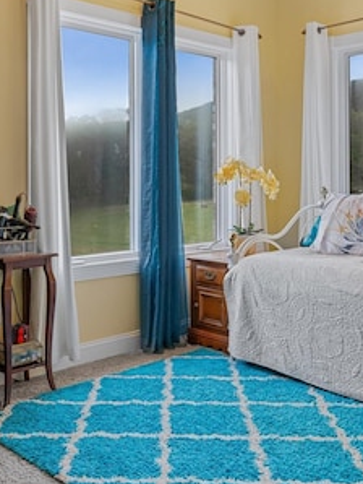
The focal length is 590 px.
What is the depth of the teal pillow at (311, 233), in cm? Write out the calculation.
Opposite edges: (321, 216), (301, 246)
True span ≈ 25.1 cm
Apparent span = √((321 − 301)² + (246 − 216)²) = 36 px
Distance = focal length × true span ÷ apparent span = 590 × 25.1 ÷ 36 = 411.4 cm
